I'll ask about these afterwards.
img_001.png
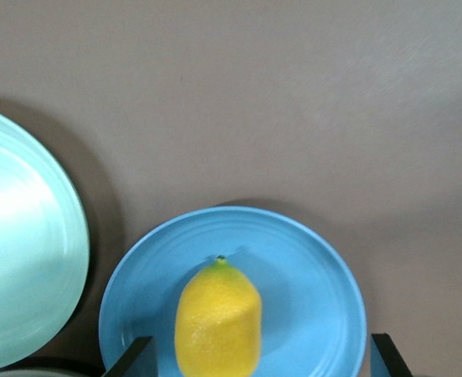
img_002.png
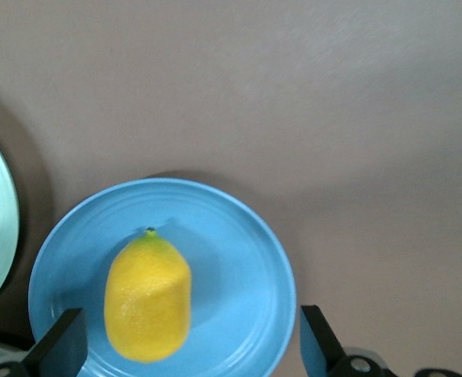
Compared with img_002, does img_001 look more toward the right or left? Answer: left
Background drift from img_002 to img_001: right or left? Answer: right
